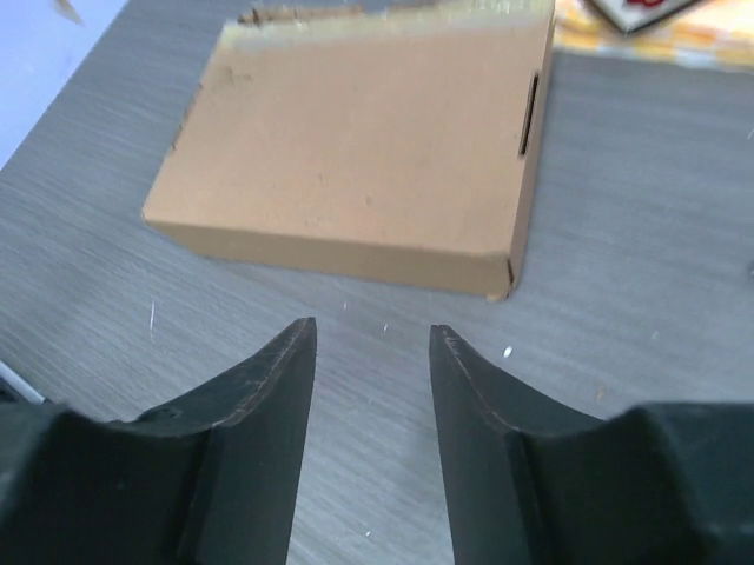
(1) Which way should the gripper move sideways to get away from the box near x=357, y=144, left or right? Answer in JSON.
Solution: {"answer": "right"}
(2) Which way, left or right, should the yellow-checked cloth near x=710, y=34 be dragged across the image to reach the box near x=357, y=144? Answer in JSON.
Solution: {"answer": "left"}
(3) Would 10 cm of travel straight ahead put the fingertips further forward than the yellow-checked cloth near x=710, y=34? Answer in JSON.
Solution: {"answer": false}
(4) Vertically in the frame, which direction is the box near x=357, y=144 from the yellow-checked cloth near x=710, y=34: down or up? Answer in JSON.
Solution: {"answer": "down"}
